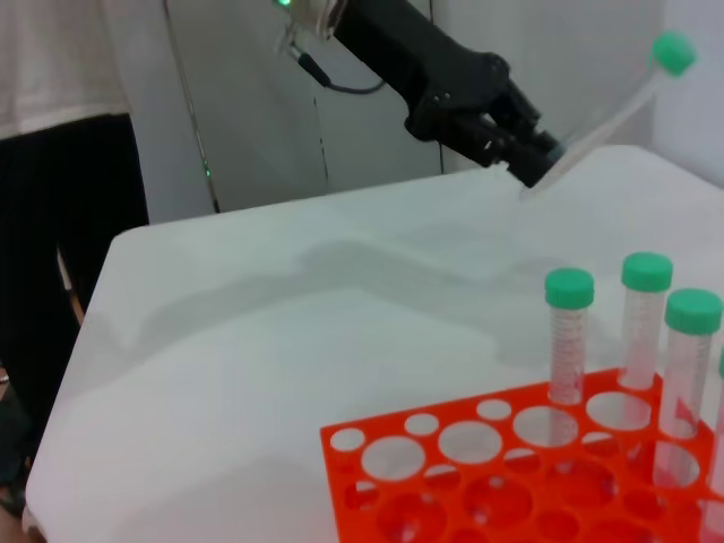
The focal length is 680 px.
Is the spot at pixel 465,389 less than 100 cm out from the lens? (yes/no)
Yes.
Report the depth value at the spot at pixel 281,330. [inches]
I'd say 21 in.
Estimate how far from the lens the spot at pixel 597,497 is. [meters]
Approximately 0.29 m.
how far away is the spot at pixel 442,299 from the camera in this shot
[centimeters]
The spot at pixel 442,299 sits about 55 cm away.
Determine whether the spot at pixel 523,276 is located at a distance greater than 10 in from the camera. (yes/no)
Yes.
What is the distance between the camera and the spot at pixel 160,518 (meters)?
0.37 m from the camera.
